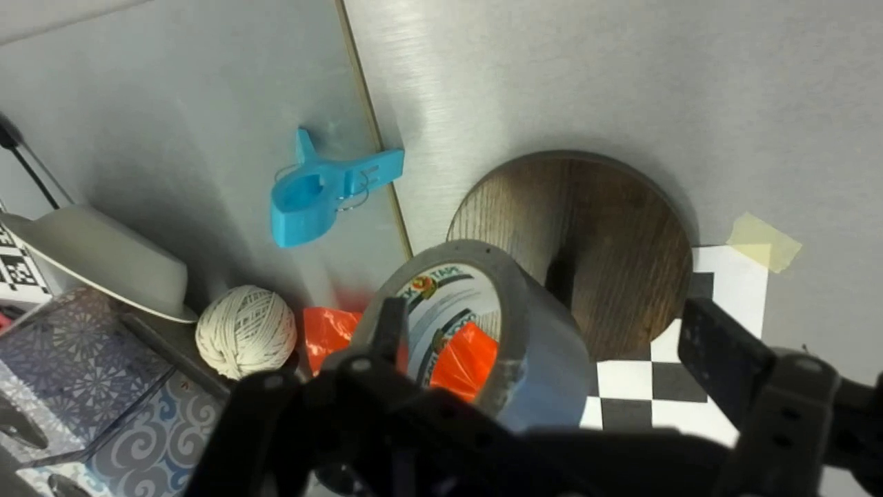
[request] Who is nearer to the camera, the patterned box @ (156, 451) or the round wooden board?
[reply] The round wooden board.
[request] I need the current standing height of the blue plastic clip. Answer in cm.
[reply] 11.5 cm.
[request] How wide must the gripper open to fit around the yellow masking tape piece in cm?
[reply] 2.3 cm.
